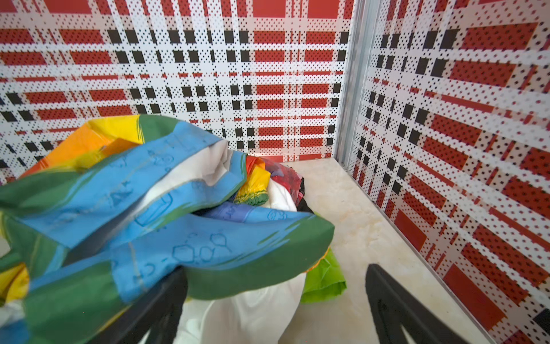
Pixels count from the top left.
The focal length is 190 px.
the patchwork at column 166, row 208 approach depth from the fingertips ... 1.8 inches
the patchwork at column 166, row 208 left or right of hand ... left
